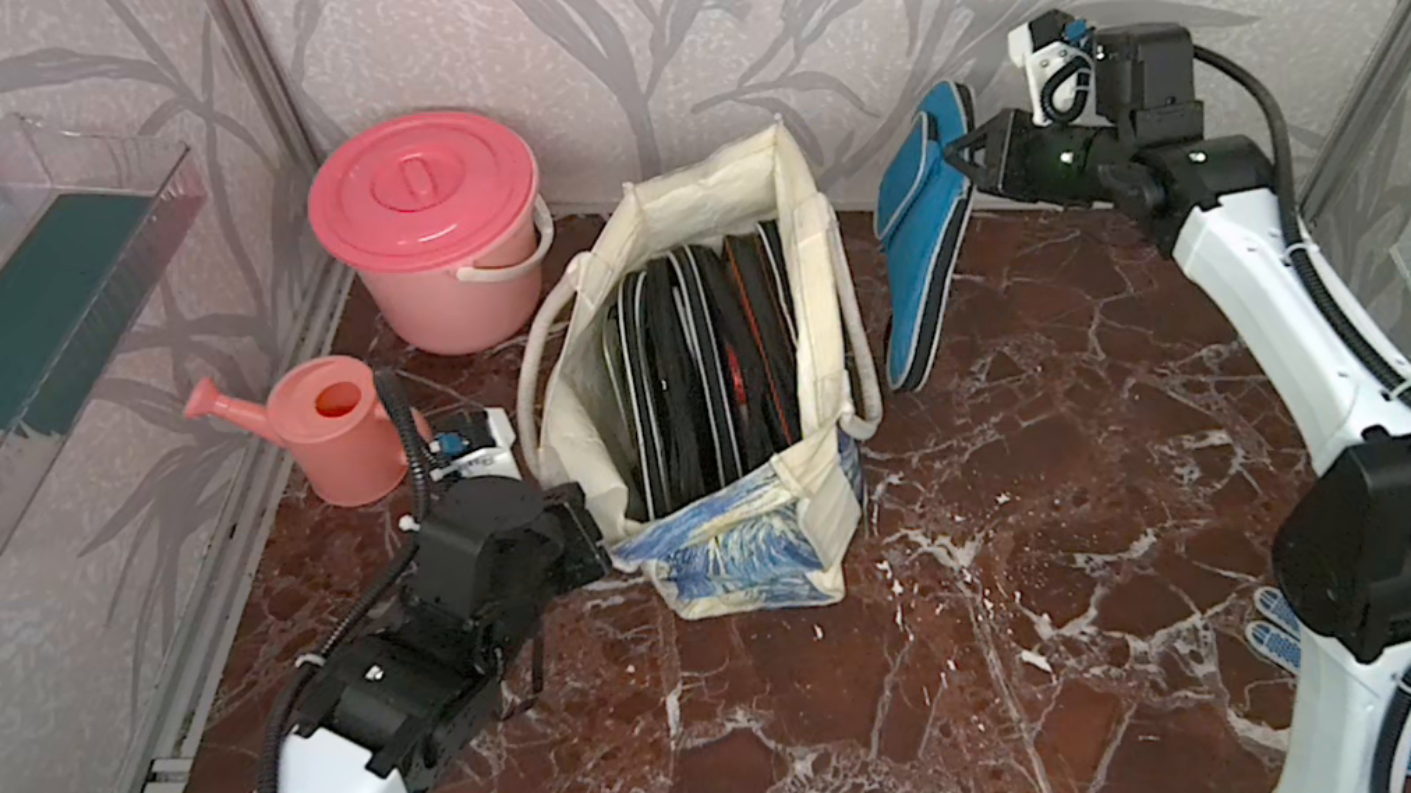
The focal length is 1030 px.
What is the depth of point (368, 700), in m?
0.548
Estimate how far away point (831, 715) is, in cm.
86.1
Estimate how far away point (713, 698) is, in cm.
87.0
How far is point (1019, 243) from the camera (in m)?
1.207
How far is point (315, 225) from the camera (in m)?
0.970
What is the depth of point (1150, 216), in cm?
66.0
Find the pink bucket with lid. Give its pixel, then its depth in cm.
(445, 220), 97.4 cm
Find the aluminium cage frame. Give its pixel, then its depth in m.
(317, 236), 0.967 m
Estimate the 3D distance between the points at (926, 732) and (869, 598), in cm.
12.4
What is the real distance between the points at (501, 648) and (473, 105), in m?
0.717
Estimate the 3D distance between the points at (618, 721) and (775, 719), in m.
0.132
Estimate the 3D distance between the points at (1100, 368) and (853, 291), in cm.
33.1
